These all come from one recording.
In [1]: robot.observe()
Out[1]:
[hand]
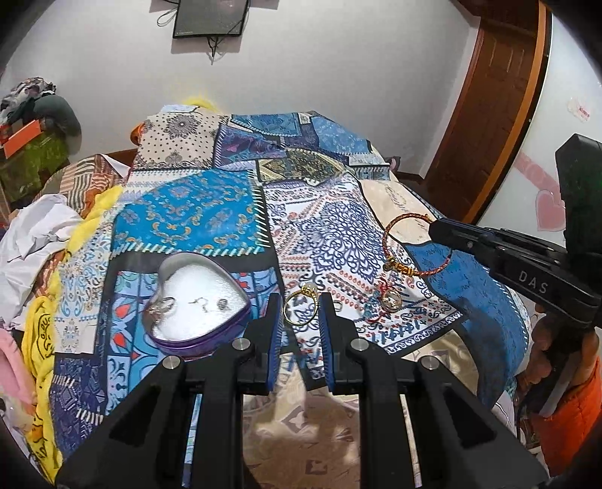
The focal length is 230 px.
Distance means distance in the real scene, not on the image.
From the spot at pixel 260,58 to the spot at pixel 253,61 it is 0.048 m.
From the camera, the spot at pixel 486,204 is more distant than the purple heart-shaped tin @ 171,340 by 0.812 m.
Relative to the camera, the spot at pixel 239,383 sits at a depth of 0.065 m.
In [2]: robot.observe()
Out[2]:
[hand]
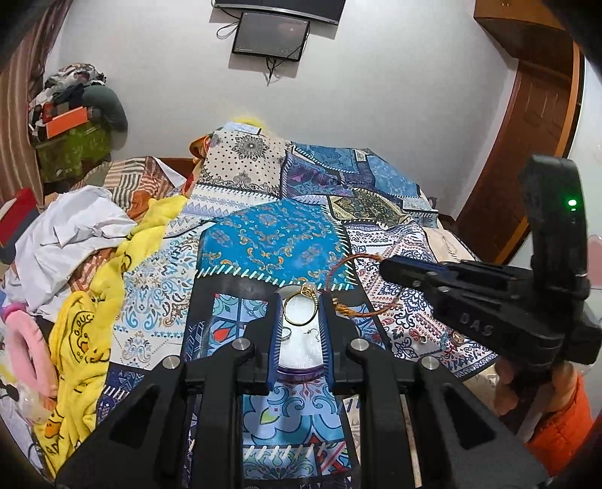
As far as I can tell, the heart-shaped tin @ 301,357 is 0.199 m from the camera.
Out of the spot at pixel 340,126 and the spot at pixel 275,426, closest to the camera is the spot at pixel 275,426.
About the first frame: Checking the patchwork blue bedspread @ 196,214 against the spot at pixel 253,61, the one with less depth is the patchwork blue bedspread @ 196,214.
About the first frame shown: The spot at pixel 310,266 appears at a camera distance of 0.229 m.
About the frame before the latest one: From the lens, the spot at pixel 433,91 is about 1.452 m away.
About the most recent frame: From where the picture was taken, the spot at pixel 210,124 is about 1.255 m away.
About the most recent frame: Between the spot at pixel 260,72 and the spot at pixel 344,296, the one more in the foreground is the spot at pixel 344,296.
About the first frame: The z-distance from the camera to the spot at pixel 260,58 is 1.045 m.
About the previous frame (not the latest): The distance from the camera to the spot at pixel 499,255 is 0.093 m.
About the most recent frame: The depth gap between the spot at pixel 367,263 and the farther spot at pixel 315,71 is 0.775 m.
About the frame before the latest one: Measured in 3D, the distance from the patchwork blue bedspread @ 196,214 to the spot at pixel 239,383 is 0.282 m.
